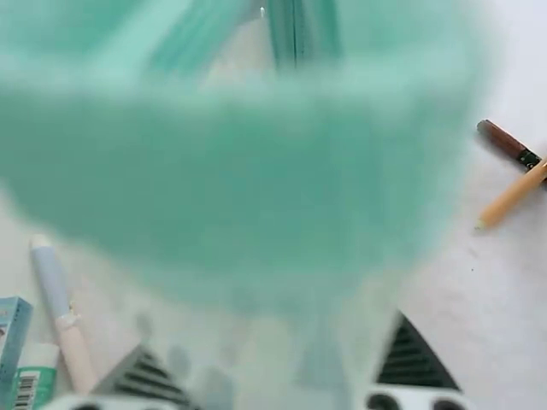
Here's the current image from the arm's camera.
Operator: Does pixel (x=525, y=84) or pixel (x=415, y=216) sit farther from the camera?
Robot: Pixel (x=525, y=84).
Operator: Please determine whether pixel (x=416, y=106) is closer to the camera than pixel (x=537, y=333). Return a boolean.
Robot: False
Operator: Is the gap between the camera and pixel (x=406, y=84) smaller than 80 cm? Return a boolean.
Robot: True
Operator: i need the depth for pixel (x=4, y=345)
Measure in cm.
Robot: 22.0 cm.
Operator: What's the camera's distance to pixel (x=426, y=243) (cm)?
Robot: 26.4 cm.
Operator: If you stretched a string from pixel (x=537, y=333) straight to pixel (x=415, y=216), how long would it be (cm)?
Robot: 9.9 cm.
